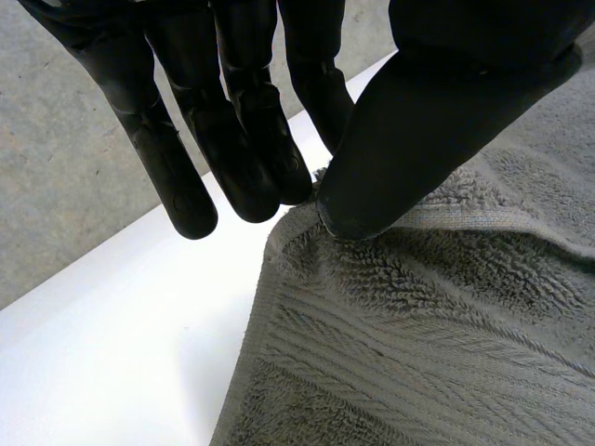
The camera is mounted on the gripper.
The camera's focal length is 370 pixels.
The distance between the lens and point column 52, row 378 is 33.3 cm.
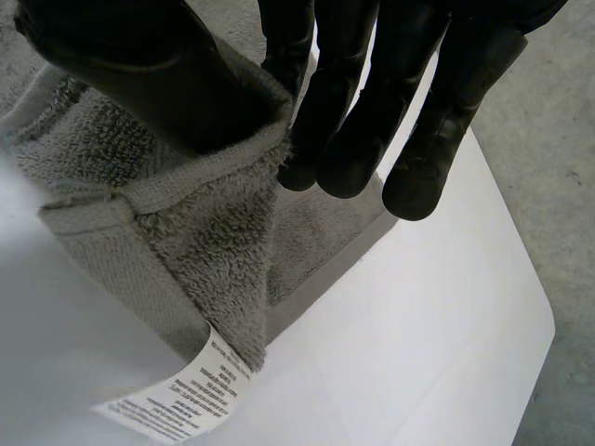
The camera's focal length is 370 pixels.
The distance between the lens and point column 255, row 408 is 22.1 cm.
